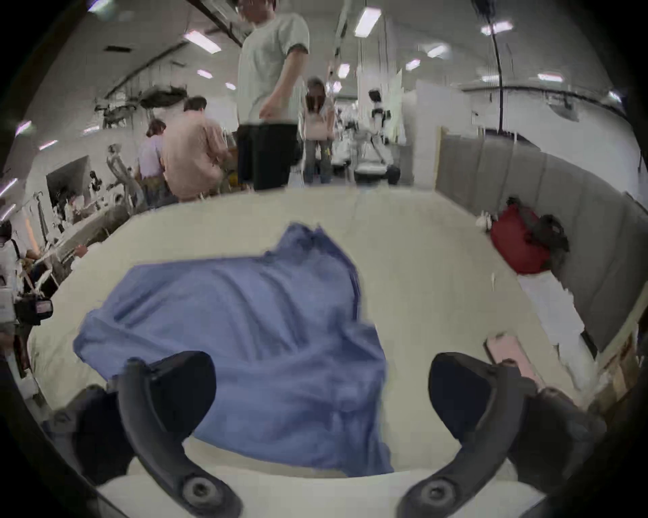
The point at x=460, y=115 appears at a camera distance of 1918 millimetres.
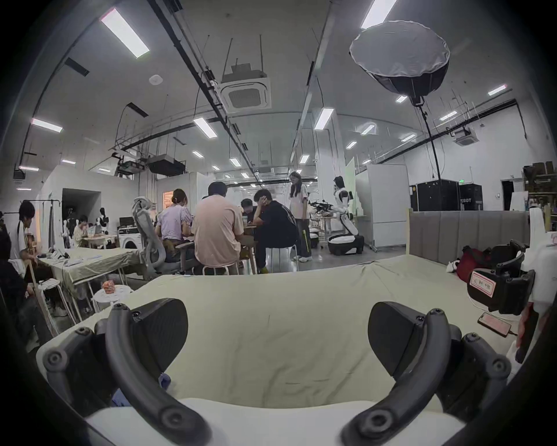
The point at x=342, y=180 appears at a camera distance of 3100 millimetres.
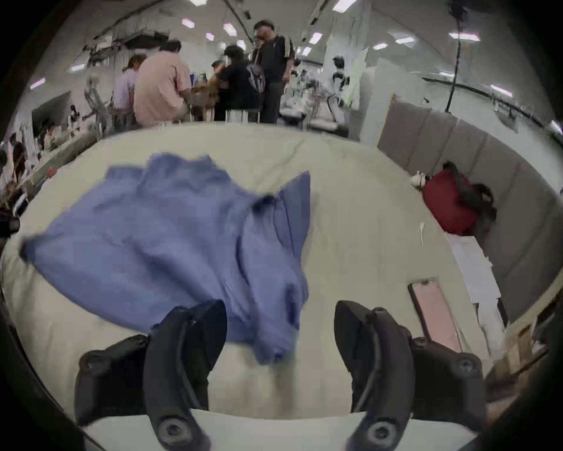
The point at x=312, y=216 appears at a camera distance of 290 millimetres.
